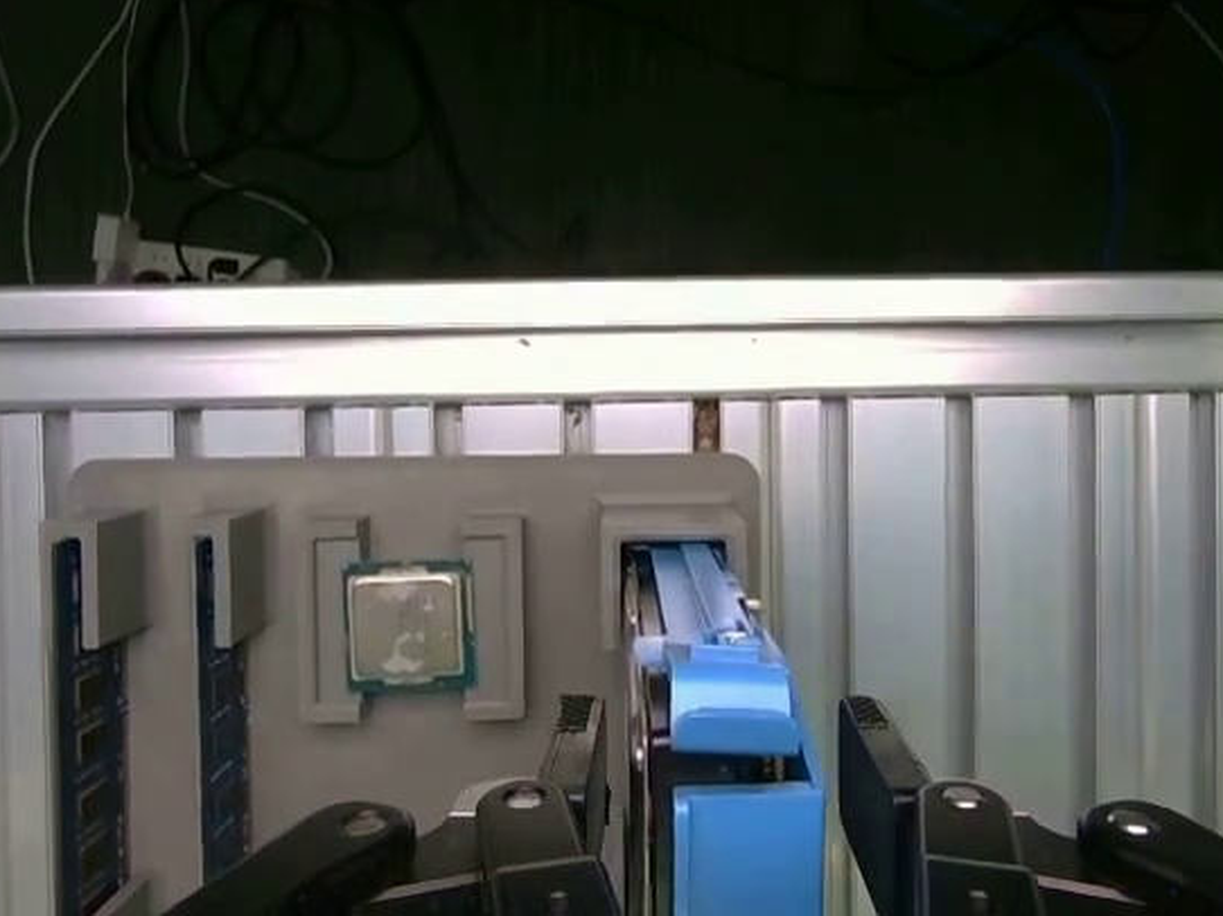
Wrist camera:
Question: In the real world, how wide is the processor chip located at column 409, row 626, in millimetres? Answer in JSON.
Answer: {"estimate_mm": 35}

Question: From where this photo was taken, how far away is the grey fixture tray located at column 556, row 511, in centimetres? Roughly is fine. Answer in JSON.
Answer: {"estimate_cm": 27}

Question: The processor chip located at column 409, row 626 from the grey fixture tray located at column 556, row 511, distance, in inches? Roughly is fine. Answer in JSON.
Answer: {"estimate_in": 2}

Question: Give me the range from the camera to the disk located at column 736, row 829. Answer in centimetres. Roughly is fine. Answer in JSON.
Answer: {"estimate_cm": 12}

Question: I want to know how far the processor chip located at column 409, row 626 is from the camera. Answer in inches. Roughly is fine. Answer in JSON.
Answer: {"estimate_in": 10}

